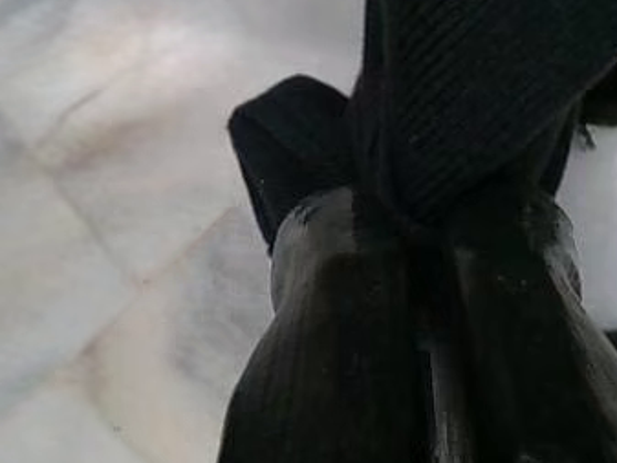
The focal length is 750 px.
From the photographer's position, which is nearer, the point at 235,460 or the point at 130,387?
the point at 235,460

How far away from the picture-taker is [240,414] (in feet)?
0.204

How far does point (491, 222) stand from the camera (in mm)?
66

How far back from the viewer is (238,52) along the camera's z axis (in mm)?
779

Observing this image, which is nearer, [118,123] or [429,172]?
[429,172]

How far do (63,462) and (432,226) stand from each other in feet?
2.603

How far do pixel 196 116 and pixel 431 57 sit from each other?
28.81 inches

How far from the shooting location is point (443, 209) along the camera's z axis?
7.2 cm

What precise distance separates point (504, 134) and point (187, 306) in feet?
2.360

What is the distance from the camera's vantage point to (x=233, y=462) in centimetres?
6.1

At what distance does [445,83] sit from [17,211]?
811 mm

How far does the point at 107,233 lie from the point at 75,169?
0.079m

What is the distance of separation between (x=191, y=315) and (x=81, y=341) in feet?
0.393

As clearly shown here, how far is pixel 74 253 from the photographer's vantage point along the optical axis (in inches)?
31.33

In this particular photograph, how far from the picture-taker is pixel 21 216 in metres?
0.812

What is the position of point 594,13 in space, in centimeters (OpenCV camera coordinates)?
(2.6, -2.0, 6.5)

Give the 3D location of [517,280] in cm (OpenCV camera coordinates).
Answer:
(1.8, 0.4, 6.5)

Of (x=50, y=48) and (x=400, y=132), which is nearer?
(x=400, y=132)

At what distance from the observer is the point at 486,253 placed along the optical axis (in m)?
0.066

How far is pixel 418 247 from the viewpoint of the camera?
0.070 meters

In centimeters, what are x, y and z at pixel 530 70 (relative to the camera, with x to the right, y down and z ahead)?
(2.1, -1.5, 6.7)
